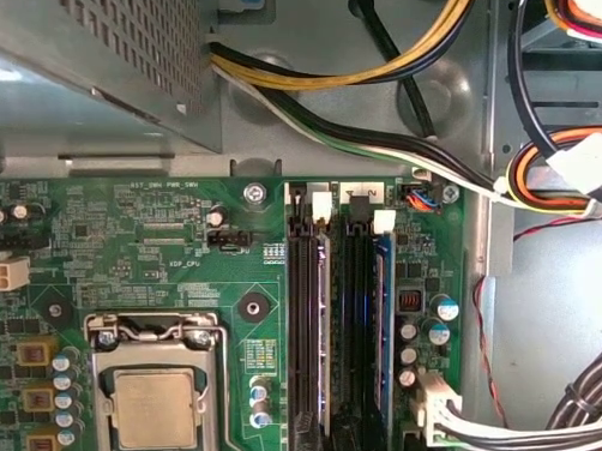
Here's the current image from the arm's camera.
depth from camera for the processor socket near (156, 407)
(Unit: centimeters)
17.7
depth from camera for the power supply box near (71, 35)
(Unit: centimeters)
5.5
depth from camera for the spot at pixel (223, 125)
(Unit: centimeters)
18.5
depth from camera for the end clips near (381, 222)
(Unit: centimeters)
15.9
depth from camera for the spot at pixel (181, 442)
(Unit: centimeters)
17.8
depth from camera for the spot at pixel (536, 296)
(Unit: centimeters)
20.2
